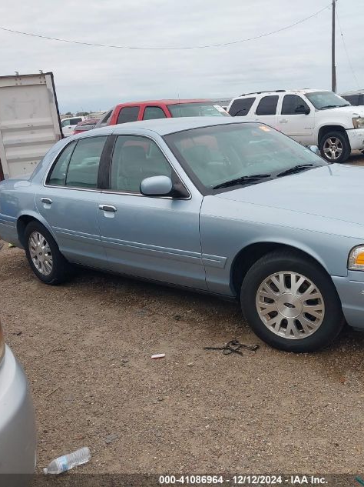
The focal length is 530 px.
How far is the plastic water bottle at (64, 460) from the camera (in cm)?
269.7
